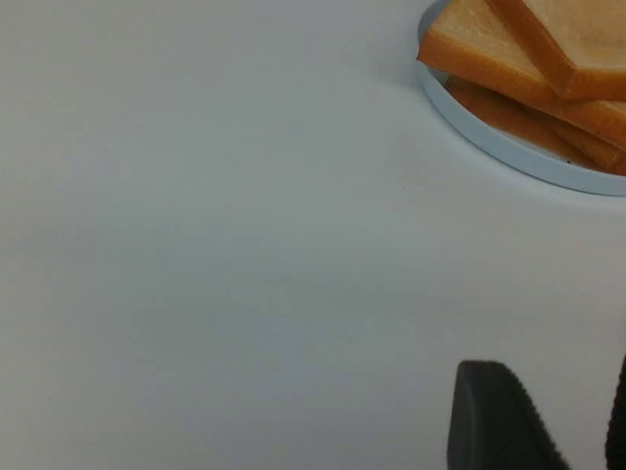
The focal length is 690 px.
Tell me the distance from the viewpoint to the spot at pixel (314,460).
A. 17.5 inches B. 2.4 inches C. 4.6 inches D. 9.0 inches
D. 9.0 inches
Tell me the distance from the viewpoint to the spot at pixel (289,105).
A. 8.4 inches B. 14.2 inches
B. 14.2 inches
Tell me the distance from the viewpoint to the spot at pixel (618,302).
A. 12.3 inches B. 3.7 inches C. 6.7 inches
A. 12.3 inches
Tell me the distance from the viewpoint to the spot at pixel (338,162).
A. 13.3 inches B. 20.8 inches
A. 13.3 inches
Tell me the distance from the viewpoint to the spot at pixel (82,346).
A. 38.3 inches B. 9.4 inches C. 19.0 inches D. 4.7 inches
B. 9.4 inches
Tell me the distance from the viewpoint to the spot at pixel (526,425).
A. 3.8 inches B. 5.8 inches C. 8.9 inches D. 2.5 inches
A. 3.8 inches
